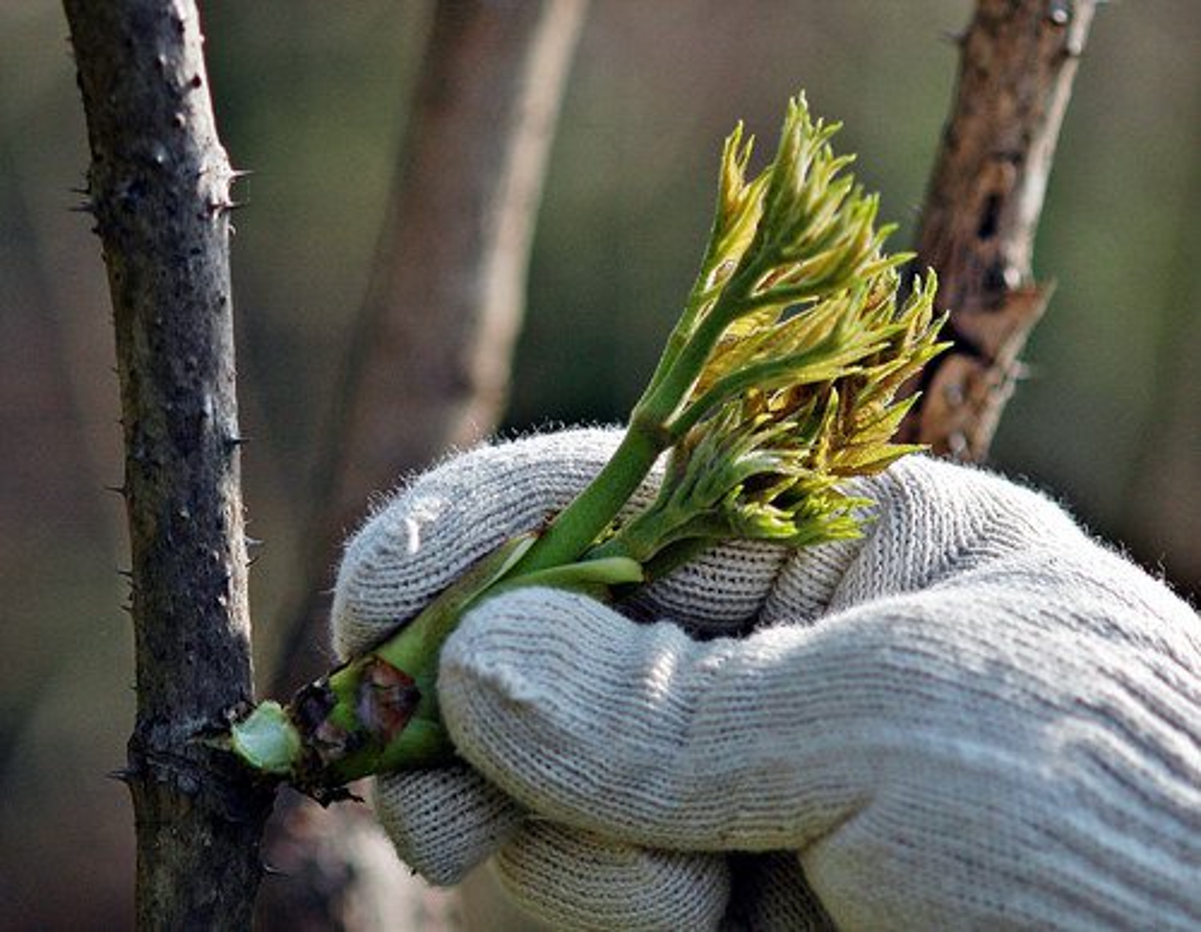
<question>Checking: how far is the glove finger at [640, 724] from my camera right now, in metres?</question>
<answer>about 0.408 m</answer>
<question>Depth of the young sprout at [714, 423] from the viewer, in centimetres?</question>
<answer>about 42.4 cm</answer>
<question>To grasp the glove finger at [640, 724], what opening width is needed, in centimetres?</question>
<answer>about 3.3 cm</answer>
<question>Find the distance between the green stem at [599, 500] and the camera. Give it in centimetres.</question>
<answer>about 42.4 cm</answer>
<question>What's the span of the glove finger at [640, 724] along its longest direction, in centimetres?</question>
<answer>about 6.6 cm</answer>
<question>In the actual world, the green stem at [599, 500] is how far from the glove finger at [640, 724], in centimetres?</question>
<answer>about 3.8 cm</answer>
